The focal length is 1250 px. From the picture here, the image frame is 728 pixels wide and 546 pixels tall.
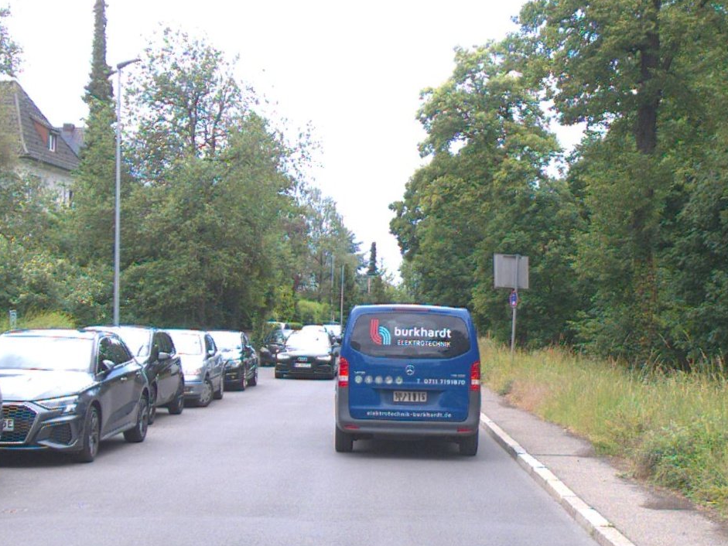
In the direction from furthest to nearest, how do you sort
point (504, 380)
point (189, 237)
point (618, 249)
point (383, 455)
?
point (189, 237) → point (504, 380) → point (618, 249) → point (383, 455)

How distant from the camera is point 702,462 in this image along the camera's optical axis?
12152mm

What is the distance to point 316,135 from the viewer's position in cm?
5451

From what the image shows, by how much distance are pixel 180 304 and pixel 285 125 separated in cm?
972

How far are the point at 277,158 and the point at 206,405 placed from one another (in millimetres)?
31001

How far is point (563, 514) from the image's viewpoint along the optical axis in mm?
10826

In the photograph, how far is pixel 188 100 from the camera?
2119 inches

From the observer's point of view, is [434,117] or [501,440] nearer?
[501,440]

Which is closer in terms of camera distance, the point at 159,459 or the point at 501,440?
the point at 159,459

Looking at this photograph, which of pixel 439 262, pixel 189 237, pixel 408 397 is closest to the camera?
pixel 408 397

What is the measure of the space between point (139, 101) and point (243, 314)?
1430 centimetres

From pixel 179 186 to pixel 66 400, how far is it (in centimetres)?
3658

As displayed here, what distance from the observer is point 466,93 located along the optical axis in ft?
193

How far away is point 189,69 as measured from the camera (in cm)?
5178

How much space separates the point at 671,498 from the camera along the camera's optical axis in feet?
38.0

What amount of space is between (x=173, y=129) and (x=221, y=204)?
4.25m

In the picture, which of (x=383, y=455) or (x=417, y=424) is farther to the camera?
(x=383, y=455)

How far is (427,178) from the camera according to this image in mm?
60405

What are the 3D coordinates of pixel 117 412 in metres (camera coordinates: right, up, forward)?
(-3.02, -1.64, 15.45)

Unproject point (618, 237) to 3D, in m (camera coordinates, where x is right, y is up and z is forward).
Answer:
(5.92, 0.80, 28.83)

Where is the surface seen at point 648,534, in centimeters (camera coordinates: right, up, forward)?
(214, -187, 923)

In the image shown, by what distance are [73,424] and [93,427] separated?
0.44 meters

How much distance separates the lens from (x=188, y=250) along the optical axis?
175ft
